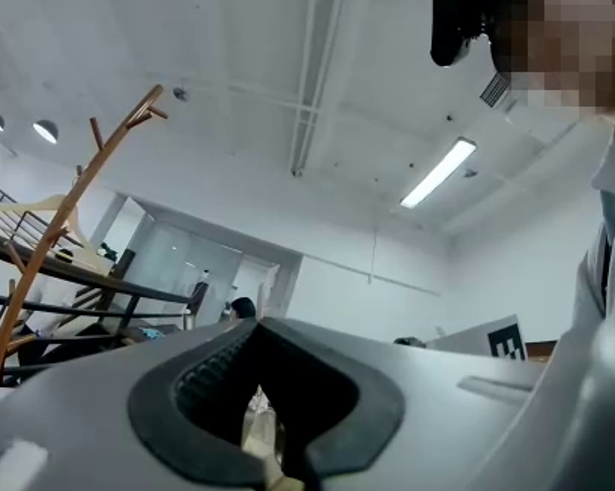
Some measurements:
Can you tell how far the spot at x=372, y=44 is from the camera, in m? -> 1.629 m
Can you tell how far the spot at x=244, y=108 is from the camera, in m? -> 2.696 m
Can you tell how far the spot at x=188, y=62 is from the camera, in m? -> 2.043 m
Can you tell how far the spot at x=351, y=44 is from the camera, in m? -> 1.587 m
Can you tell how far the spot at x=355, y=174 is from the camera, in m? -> 3.445 m
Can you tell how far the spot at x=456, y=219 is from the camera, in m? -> 3.504 m
